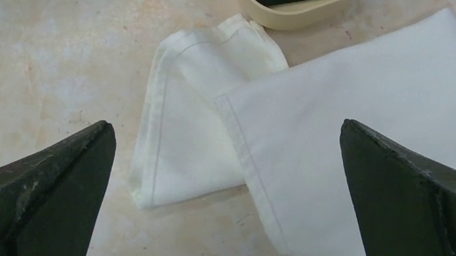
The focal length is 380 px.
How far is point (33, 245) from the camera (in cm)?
8.9
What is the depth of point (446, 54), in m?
0.275
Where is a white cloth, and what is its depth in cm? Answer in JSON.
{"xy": [210, 60], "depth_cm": 27.4}
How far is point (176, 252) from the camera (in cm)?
27.7
